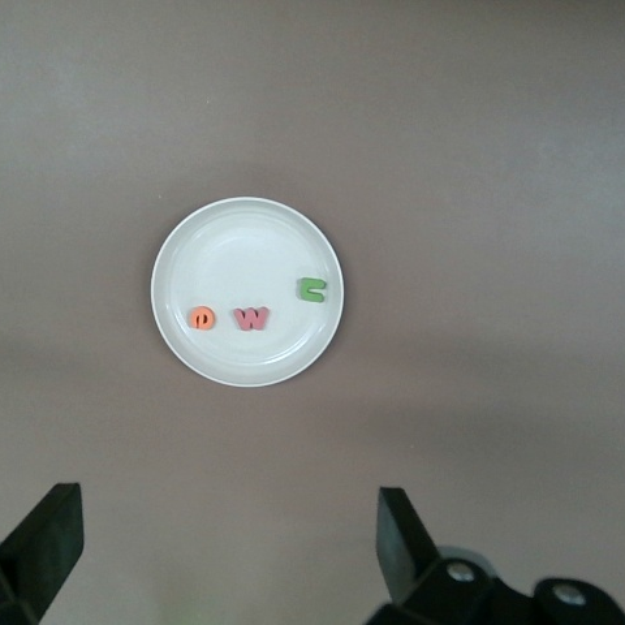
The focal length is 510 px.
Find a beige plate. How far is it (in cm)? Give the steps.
Pixel: (238, 249)
Edge pixels: (179, 224), (315, 360)
Size in pixels = √((315 - 179)² + (360 - 224)²) = 192 px
Physical size ≈ 19.9 cm
Depth = focal length × physical size / size in pixels = 510 × 19.9 / 192 = 52.9 cm
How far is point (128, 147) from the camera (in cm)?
51.7
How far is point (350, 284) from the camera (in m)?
0.54
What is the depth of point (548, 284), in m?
0.53
